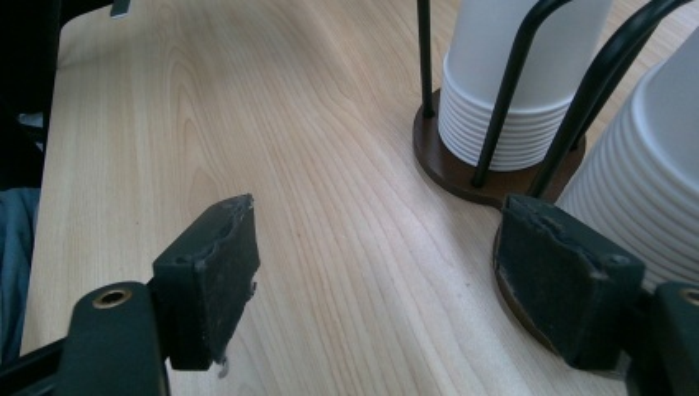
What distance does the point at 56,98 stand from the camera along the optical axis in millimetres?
348

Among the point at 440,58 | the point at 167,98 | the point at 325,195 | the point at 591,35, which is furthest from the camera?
the point at 167,98

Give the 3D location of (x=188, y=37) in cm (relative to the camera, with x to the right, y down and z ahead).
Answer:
(-16.7, -16.7, 37.2)

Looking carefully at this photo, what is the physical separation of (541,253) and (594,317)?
0.055ft

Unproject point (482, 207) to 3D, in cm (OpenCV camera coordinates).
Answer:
(8.2, 0.6, 22.0)

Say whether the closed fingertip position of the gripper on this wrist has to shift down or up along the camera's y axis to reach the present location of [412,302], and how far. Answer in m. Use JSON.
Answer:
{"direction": "down", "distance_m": 0.051}

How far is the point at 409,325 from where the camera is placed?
190 millimetres

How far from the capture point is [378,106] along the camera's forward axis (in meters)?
0.279

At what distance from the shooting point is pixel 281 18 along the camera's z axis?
1.198 ft

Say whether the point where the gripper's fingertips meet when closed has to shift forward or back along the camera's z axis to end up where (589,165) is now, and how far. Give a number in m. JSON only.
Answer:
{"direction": "forward", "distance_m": 0.026}

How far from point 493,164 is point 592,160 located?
0.077m

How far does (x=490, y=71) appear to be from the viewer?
0.559ft

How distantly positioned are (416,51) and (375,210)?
161 millimetres

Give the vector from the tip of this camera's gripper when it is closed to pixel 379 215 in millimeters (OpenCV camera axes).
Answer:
(11, 5, 115)

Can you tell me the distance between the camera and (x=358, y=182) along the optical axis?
24.4 centimetres

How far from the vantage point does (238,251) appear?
0.275 ft

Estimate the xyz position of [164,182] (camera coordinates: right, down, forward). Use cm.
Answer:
(-13.9, -1.1, 26.9)

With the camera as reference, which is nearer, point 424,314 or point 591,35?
point 591,35

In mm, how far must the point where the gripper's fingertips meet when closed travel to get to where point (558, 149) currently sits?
80

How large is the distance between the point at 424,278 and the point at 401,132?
4.34 inches

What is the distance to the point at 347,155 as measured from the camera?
0.258m

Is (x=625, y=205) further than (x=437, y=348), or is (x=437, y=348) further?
(x=437, y=348)

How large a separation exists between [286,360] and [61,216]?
210 mm

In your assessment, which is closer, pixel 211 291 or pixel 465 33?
pixel 211 291

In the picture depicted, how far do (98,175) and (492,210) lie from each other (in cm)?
29.6

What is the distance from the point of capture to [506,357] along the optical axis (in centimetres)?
17.5

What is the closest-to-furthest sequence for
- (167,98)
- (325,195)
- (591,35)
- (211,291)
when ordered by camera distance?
(211,291), (591,35), (325,195), (167,98)
